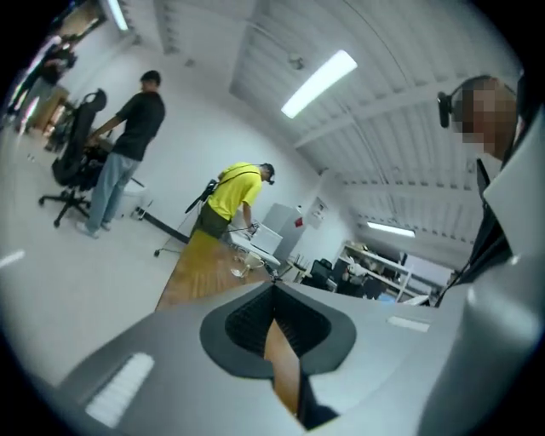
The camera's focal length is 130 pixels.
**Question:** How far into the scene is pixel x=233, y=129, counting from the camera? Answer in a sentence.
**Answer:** The camera sees pixel x=233, y=129 at a depth of 198.2 centimetres.

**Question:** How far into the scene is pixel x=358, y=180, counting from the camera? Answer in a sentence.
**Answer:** The camera sees pixel x=358, y=180 at a depth of 250.6 centimetres.

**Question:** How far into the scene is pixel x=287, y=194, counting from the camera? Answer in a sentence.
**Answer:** The camera sees pixel x=287, y=194 at a depth of 257.8 centimetres.

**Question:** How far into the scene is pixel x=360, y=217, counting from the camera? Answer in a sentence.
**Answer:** The camera sees pixel x=360, y=217 at a depth of 362.7 centimetres.

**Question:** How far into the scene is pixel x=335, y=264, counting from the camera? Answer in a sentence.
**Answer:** The camera sees pixel x=335, y=264 at a depth of 332.1 centimetres.

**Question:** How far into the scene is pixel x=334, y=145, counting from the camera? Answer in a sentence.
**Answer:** The camera sees pixel x=334, y=145 at a depth of 210.3 centimetres.

